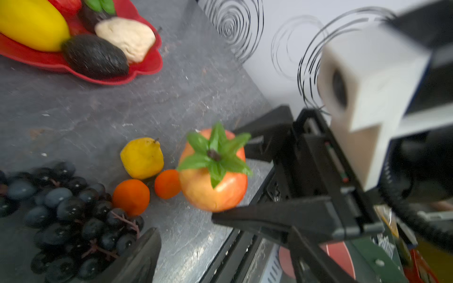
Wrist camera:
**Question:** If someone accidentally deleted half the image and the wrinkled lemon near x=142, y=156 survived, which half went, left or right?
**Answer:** right

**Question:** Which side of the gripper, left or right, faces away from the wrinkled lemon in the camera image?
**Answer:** right

